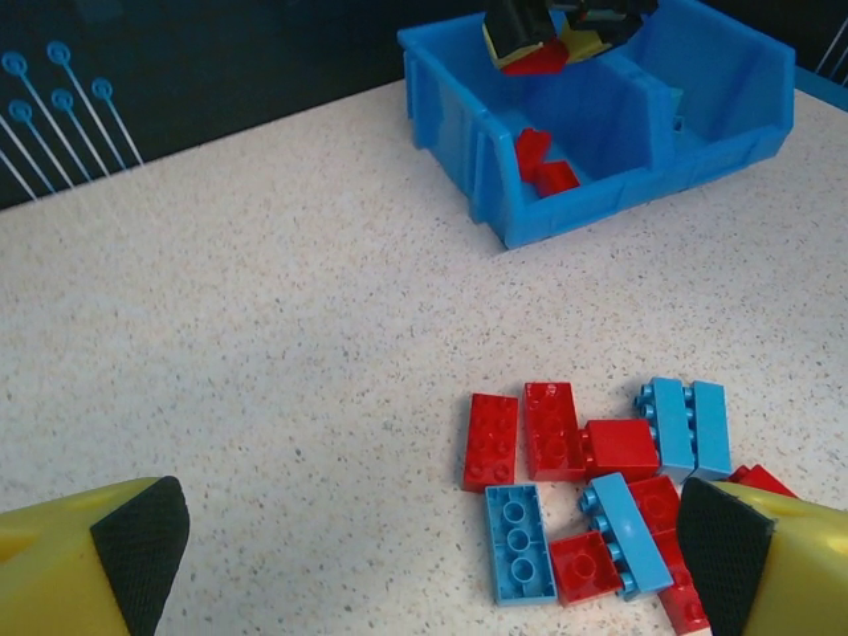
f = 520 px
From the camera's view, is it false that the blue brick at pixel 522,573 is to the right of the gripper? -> no
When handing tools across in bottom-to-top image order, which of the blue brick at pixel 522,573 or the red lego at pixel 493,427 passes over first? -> the blue brick
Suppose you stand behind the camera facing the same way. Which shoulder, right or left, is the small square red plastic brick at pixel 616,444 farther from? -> left
